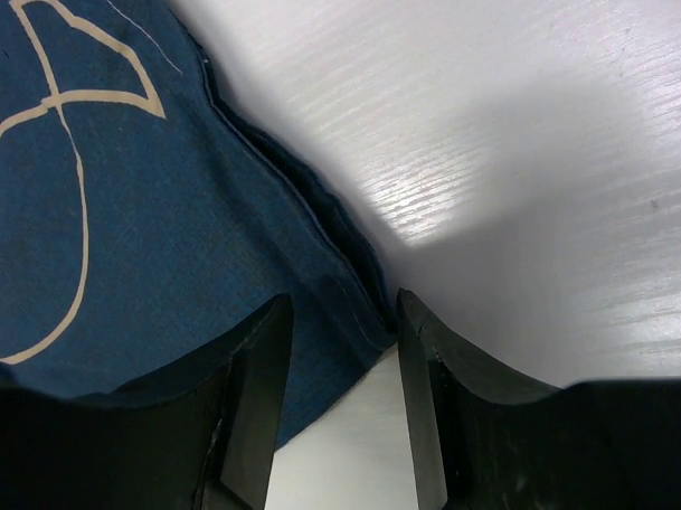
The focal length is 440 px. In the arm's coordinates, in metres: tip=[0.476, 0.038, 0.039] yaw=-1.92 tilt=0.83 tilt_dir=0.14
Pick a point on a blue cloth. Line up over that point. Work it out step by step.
Blue cloth: at (158, 216)
Where the gripper would land: (348, 299)
Gap right in the image: about -0.080 m
Gap up in the image: about 0.026 m
Image right, in the arm's axes = (cos(yaw), sin(yaw)) = (cos(-1.92), sin(-1.92)) = (-0.342, -0.940)
Image up, in the arm's axes = (-sin(yaw), cos(yaw)) = (0.940, -0.342)
Move = gap right * image right + gap up * image up = -0.080 * (-0.342, -0.940) + 0.026 * (0.940, -0.342) = (0.052, 0.066) m
New position = tip + move = (0.476, 0.038) + (0.052, 0.066) = (0.528, 0.104) m
Distance to move = sqrt(0.052^2 + 0.066^2) = 0.084 m
Lined up before moving (within 0.02 m)? 0.084 >= 0.02, so no
